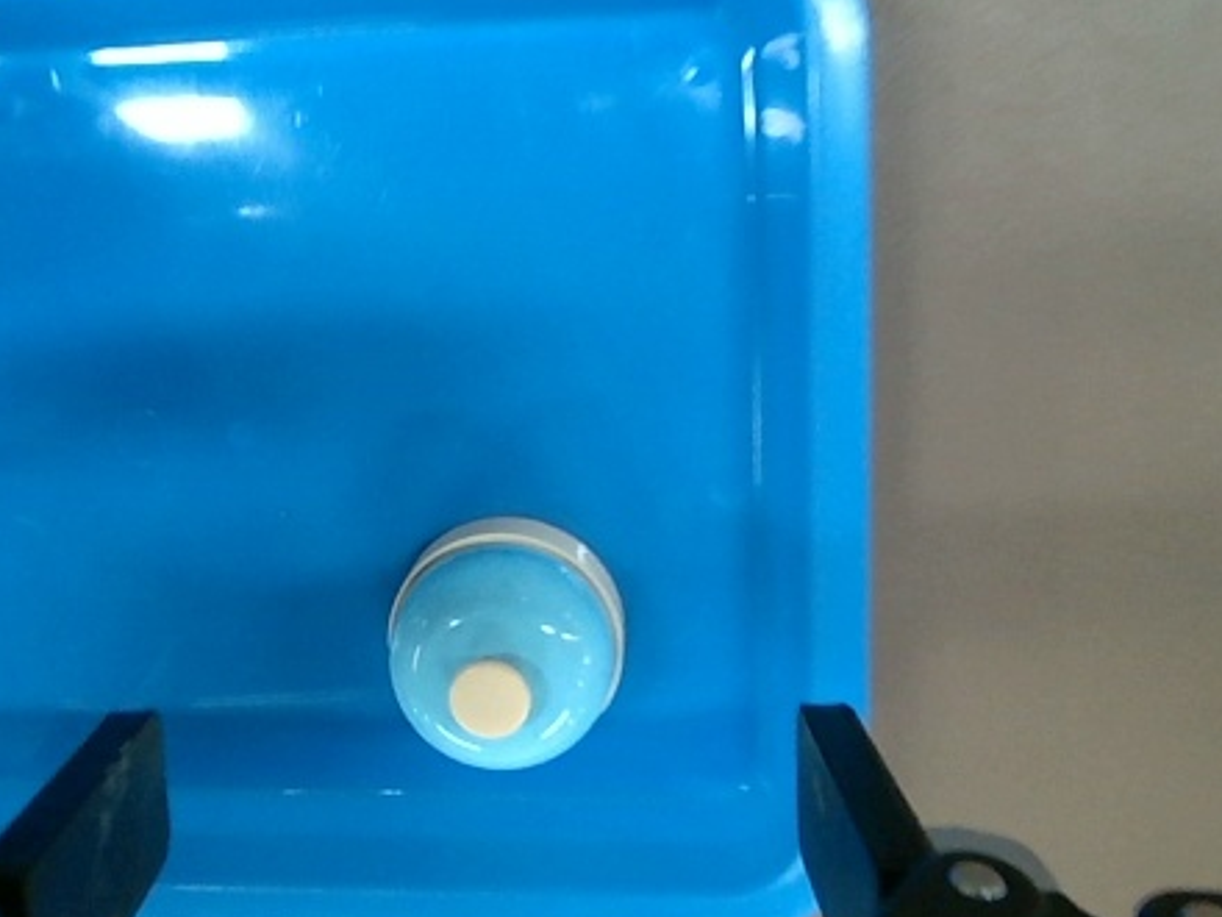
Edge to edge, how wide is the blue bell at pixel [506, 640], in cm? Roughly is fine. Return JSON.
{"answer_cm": 6}

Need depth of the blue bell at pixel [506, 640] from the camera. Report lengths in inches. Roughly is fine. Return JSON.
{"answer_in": 10}

